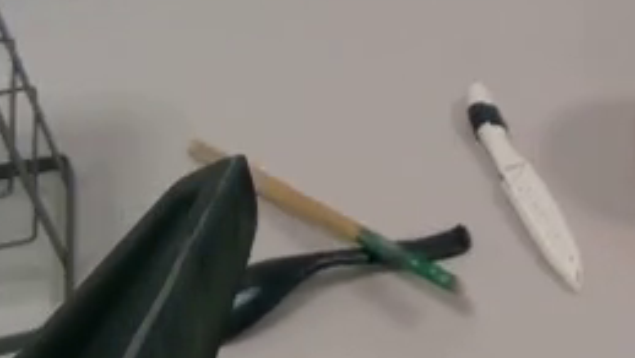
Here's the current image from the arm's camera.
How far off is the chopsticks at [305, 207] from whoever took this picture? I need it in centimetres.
49.7
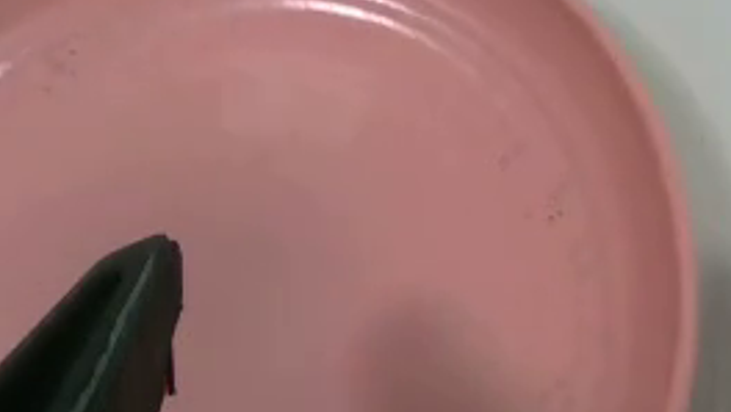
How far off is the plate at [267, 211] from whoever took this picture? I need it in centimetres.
21.3
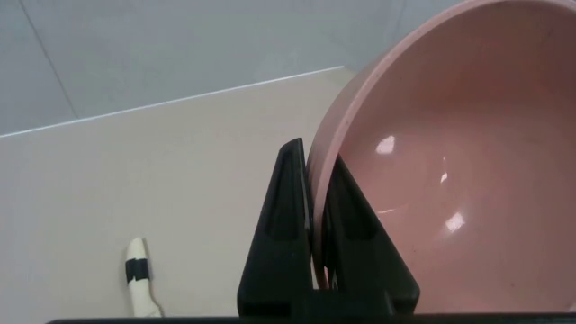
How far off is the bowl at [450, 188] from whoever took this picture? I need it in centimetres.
15.9
